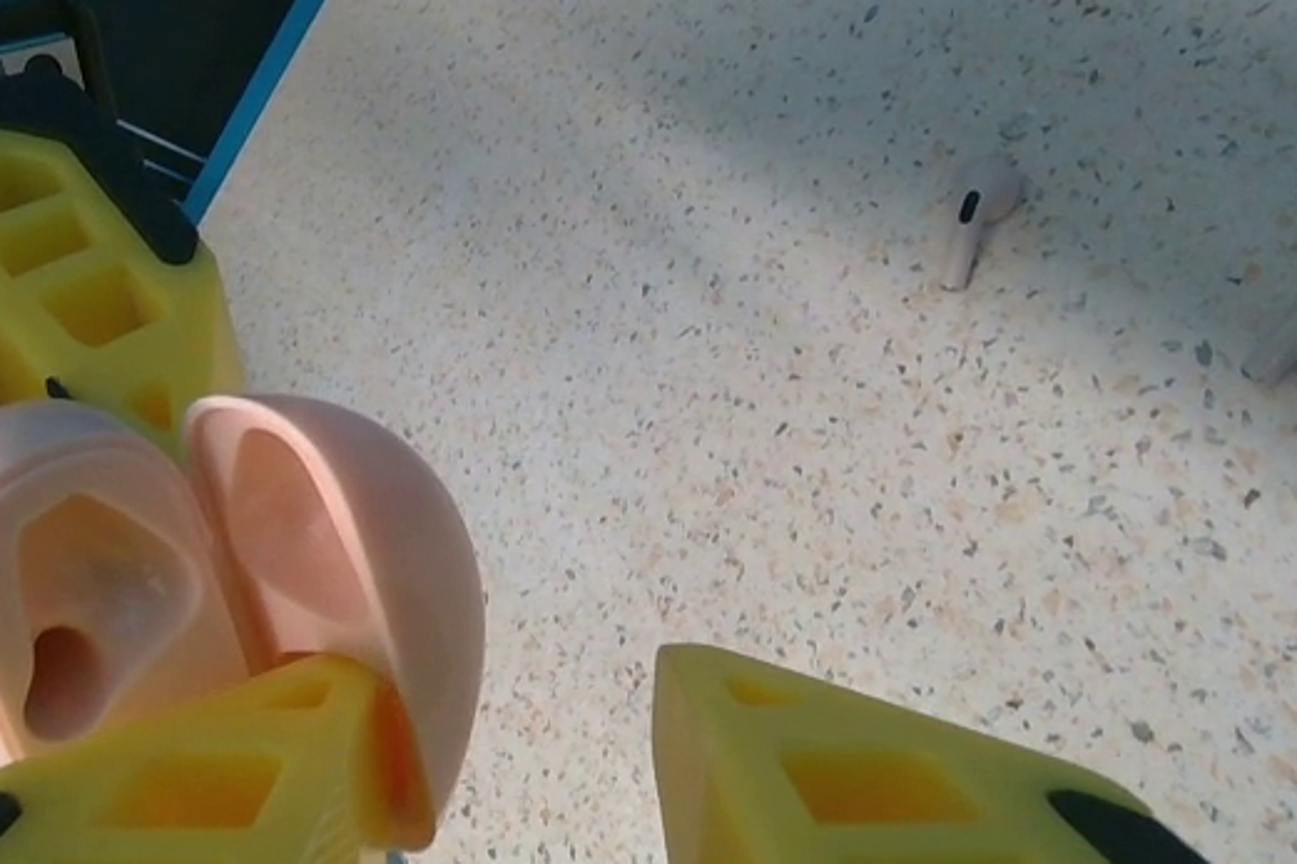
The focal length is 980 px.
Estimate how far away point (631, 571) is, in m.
0.28
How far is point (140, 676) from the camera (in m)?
0.08
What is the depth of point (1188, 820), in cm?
17.1
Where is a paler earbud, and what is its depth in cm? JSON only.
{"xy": [989, 187], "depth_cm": 22.6}
